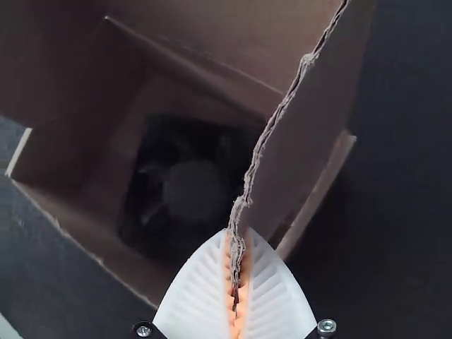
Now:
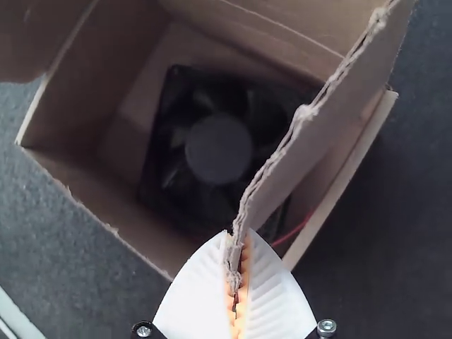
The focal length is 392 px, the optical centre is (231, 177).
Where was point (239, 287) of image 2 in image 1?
moved
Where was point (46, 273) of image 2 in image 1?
[41, 301]
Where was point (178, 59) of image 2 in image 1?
[156, 107]
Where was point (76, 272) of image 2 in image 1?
[68, 300]
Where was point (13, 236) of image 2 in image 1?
[9, 266]
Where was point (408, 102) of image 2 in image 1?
[369, 141]
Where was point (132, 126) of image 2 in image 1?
[116, 169]
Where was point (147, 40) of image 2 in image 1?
[127, 89]
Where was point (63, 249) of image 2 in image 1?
[56, 279]
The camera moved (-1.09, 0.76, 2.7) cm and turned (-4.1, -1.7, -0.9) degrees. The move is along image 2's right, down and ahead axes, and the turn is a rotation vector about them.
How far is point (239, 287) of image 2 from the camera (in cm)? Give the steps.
Same point in image 1: it moved, so can't triangulate
Depth ≈ 11.8 cm
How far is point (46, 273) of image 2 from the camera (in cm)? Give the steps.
Same point in image 1: (41, 301)
Lens distortion: too large to triangulate
Depth ≈ 30.5 cm
